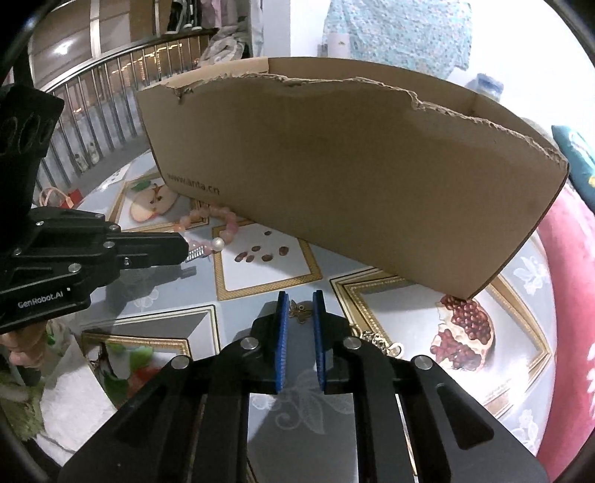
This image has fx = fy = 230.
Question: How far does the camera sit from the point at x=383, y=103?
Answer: about 2.9 inches

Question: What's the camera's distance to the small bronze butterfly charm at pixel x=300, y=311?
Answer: about 5.0 inches

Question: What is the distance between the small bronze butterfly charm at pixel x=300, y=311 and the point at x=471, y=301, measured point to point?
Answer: about 4.7 inches

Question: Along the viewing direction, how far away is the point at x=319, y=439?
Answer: about 3.1 inches

